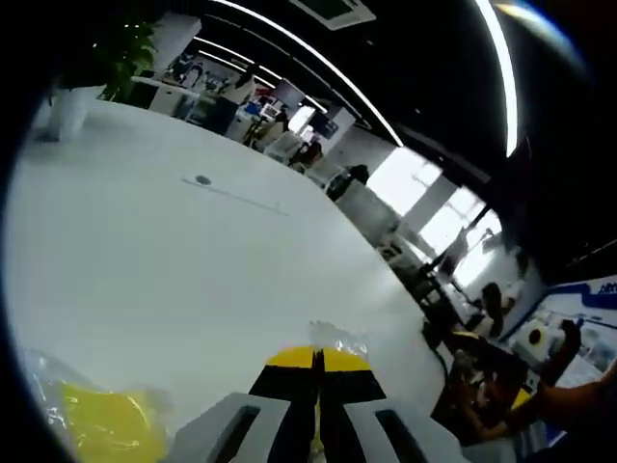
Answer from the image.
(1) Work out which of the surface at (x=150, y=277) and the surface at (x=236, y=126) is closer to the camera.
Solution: The surface at (x=150, y=277).
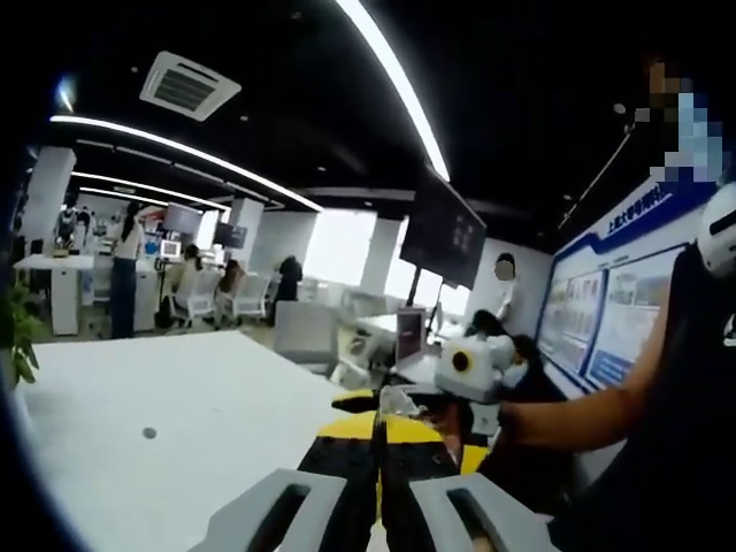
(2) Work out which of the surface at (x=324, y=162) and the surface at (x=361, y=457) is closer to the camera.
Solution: The surface at (x=361, y=457).
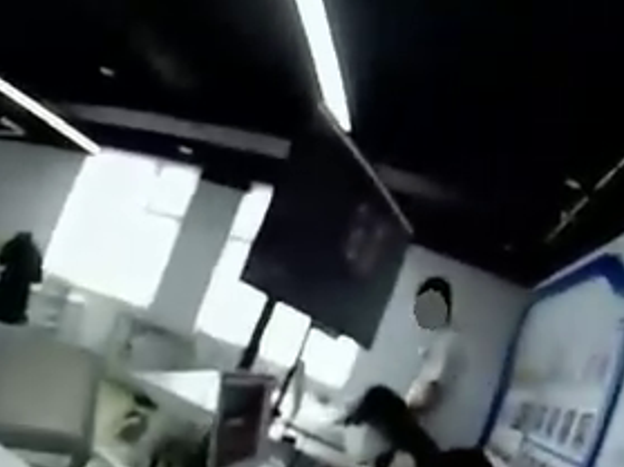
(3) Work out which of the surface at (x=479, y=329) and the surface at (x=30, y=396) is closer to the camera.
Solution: The surface at (x=30, y=396).
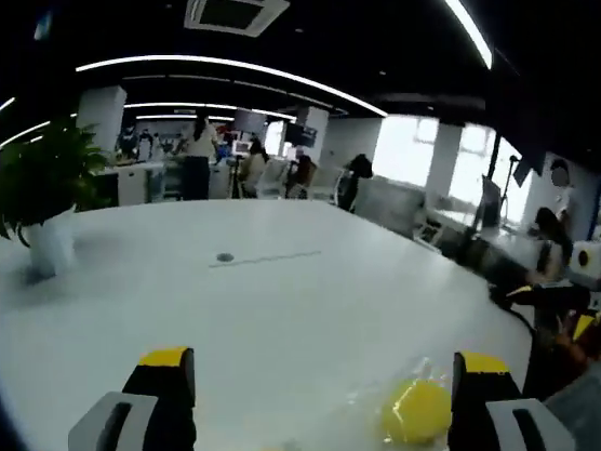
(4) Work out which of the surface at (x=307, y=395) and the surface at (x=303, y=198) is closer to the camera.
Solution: The surface at (x=307, y=395).
